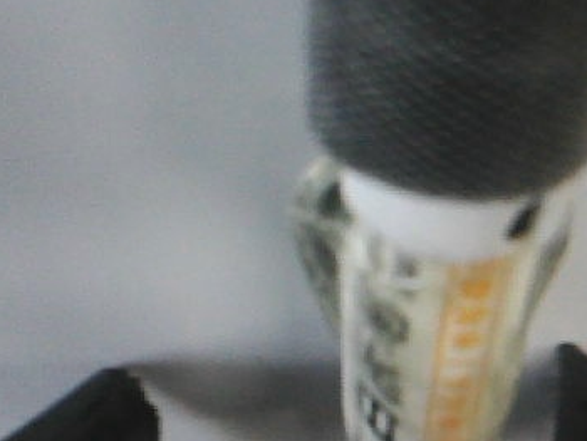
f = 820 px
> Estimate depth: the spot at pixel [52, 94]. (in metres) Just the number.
0.088
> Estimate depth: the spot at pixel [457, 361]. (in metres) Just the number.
0.073
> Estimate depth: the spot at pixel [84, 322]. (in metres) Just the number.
0.115
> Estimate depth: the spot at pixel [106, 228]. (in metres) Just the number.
0.101
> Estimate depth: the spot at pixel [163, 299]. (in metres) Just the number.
0.110
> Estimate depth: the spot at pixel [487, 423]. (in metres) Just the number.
0.083
